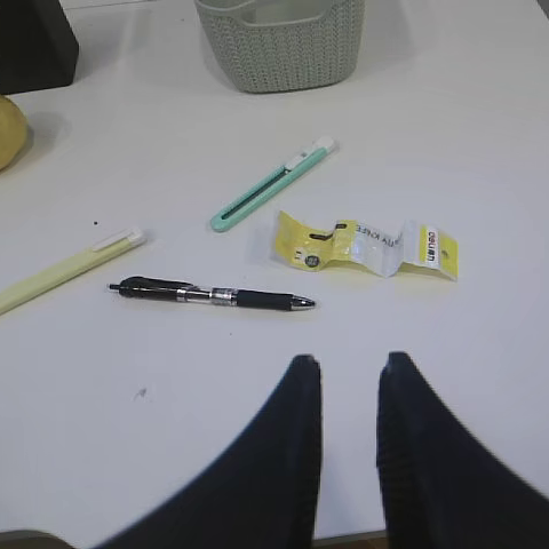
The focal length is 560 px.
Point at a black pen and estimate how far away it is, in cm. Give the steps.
Location: (212, 295)
Endpoints: (110, 284), (315, 306)
Span in pixels = sqrt((315 - 110)**2 + (306 - 284)**2) = 206 px
Real span ~ 14.6 cm
Distance from the camera = focal length * real span / span in pixels = 560 * 14.6 / 206 = 39.7 cm
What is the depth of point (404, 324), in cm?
37.5
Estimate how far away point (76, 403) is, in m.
0.351
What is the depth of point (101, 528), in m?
0.306
